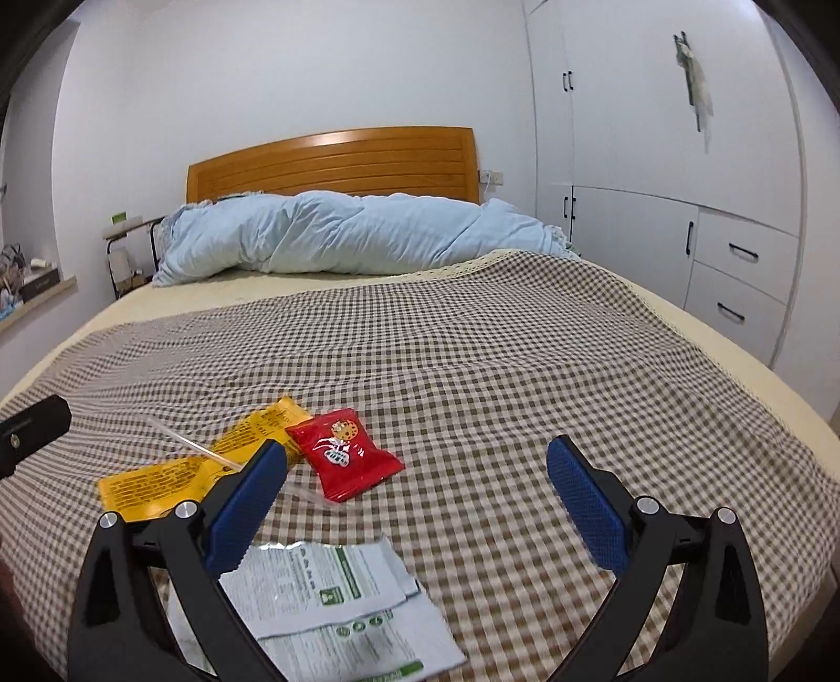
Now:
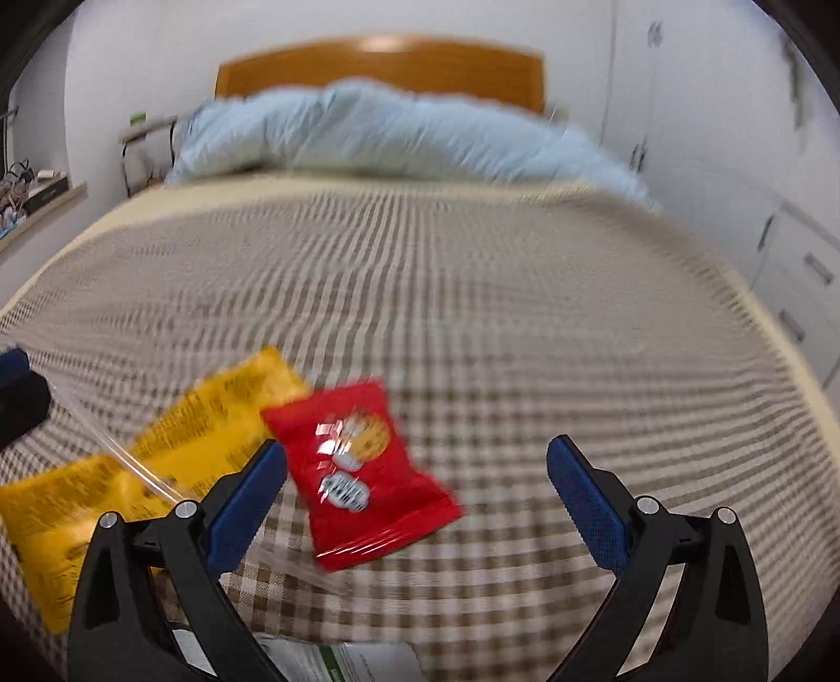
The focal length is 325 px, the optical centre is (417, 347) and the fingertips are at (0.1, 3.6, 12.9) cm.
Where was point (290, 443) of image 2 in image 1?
[306, 442]
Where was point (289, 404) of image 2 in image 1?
[302, 424]
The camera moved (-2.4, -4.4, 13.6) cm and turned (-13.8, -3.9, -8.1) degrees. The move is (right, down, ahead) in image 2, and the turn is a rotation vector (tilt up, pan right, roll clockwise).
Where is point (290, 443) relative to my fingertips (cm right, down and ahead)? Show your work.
Same point in image 1: (306, 442)
Lens distortion: small
With the camera's turn undone = (306, 442) rotated by (13.8, 3.9, 8.1) degrees = (327, 346)
Parallax in y = 346 - 443 = -97 px
Pixels from centre = 346 - 347 = -1 px
Depth = (focal length * move down - pixels from centre * move ahead) / parallax = (325 * (-4.4) - (-1) * 13.6) / (-97) = (-1430 - (-13.6)) / (-97) = -1416.4 / (-97) = 14.6 cm
Right of the camera ~ -6.3 cm
Down from the camera ~ 4.7 cm
From the fingertips = (right, down, depth) - fingertips = (-6.3, 4.7, 14.6) - (0.1, 3.6, 12.9) = (-6.4, 1.1, 1.7) cm
Between the fingers? no
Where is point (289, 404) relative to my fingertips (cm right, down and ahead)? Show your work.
Same point in image 1: (302, 424)
Lens distortion: small
With the camera's turn undone = (302, 424) rotated by (13.8, 3.9, 8.1) degrees = (325, 329)
Parallax in y = 329 - 404 = -75 px
Pixels from centre = 329 - 347 = -18 px
Depth = (focal length * move down - pixels from centre * move ahead) / parallax = (325 * (-4.4) - (-18) * 13.6) / (-75) = (-1430 - (-244.8)) / (-75) = -1185.2 / (-75) = 15.8 cm
Right of the camera ~ -6.7 cm
Down from the camera ~ 3.0 cm
From the fingertips = (right, down, depth) - fingertips = (-6.7, 3.0, 15.8) - (0.1, 3.6, 12.9) = (-6.8, -0.6, 2.9) cm
Between the fingers? no
